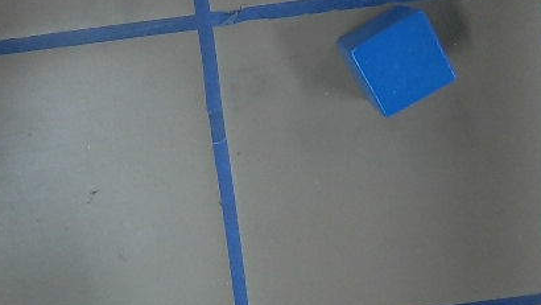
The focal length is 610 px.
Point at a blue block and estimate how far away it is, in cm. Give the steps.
Location: (395, 56)
Edge pixels: (359, 80), (436, 37)
Apparent size = √((436 − 359)² + (80 − 37)²) = 88 px
Actual size ≈ 5.1 cm
Depth = focal length × actual size ÷ apparent size = 610 × 5.1 ÷ 88 = 35.4 cm
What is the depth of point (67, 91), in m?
0.417
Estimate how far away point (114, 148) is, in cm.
42.8
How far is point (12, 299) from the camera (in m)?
0.455
